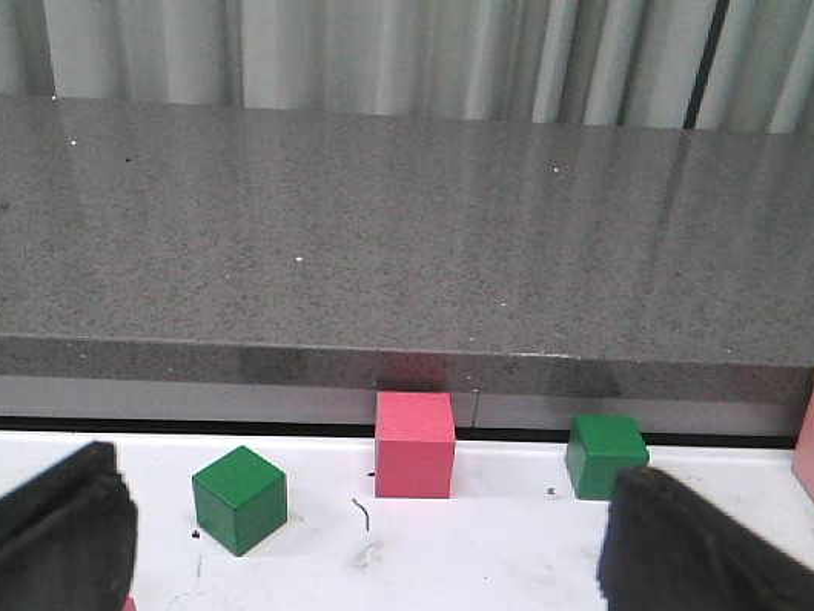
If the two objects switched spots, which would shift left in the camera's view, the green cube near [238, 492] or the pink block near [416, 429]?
the pink block

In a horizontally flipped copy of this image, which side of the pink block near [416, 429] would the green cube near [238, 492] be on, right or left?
right

